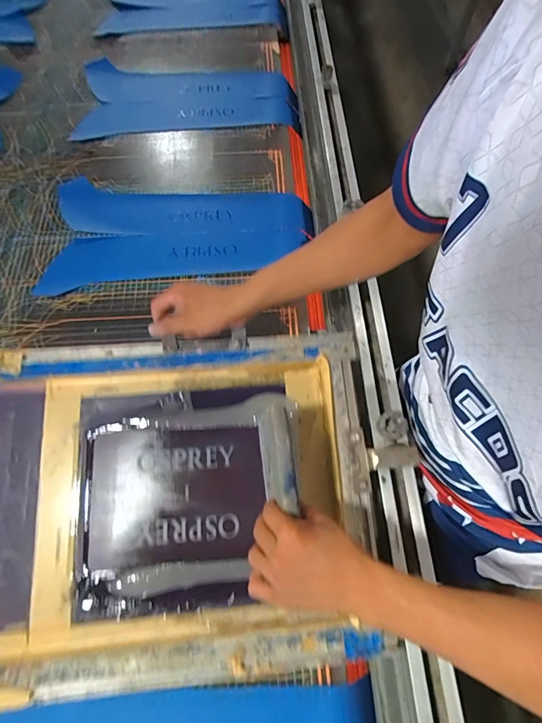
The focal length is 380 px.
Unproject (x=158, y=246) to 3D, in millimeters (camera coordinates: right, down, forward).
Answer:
(-199, -203, 665)

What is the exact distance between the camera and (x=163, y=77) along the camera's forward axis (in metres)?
0.814

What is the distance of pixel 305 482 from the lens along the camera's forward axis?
1.609 feet

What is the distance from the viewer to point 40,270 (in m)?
0.666

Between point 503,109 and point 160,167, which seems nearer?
point 503,109

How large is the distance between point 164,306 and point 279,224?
1.020 ft

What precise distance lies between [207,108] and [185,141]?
0.300ft

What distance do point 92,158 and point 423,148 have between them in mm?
698

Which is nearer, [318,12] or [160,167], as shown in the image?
[160,167]

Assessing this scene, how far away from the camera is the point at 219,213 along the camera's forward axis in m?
0.700

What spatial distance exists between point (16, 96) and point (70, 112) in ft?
0.506

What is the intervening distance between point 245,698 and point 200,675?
2.51 inches

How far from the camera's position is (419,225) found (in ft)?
1.311

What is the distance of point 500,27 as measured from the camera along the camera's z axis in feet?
0.744

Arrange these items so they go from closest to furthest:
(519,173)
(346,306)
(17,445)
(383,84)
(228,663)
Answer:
(519,173), (228,663), (17,445), (346,306), (383,84)

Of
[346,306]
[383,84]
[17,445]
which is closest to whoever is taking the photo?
[17,445]

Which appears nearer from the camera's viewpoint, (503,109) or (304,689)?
(503,109)

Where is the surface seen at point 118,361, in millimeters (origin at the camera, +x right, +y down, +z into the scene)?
(-198, 0, 490)

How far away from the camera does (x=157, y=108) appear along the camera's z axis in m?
0.781

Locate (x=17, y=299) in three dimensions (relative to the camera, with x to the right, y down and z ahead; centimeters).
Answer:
(-43.2, -10.5, 64.2)

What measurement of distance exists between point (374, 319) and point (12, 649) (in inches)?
24.23

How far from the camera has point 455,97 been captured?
0.908 feet

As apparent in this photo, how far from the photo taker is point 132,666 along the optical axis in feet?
1.324
